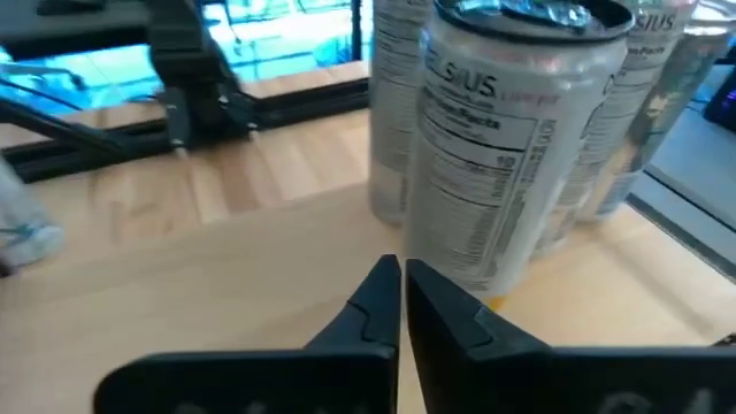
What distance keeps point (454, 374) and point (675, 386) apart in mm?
33

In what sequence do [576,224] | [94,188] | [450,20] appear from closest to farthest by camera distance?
[450,20] < [576,224] < [94,188]

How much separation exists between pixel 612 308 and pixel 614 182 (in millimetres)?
77

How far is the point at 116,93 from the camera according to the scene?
2342mm

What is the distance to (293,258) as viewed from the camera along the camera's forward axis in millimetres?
234

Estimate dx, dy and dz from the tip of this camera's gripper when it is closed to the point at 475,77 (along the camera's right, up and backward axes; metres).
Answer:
(0.022, 0.061, -0.014)

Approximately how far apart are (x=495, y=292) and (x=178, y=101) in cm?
57.9

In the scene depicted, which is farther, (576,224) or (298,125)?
(298,125)

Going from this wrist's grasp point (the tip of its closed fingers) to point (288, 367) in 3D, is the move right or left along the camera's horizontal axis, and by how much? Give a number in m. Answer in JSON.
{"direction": "left", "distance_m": 0.019}

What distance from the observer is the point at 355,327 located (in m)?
0.065

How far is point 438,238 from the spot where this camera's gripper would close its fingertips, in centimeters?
7.6

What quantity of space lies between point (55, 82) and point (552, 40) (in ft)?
10.677

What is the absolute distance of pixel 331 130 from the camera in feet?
1.973

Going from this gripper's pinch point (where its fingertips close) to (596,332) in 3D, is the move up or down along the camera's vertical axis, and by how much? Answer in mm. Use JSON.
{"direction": "down", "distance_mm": 50}

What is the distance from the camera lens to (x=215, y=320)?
202 millimetres

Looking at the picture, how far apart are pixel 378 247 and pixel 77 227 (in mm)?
409

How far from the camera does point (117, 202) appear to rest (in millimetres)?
470

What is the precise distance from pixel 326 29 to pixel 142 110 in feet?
9.058

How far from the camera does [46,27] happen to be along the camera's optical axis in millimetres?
727

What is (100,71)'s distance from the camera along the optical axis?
7.853 ft

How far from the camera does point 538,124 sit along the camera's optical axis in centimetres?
12.9

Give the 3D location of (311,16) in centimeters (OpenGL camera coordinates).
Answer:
(-56.7, 166.9, -325.2)

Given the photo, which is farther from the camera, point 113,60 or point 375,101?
point 113,60

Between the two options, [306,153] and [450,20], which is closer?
[450,20]

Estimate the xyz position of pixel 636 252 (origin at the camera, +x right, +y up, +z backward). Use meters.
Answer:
(0.171, -0.030, -0.243)

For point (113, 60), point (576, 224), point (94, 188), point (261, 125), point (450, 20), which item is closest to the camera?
point (450, 20)

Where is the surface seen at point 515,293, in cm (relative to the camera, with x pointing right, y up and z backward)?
(8.2, -5.1, -21.8)
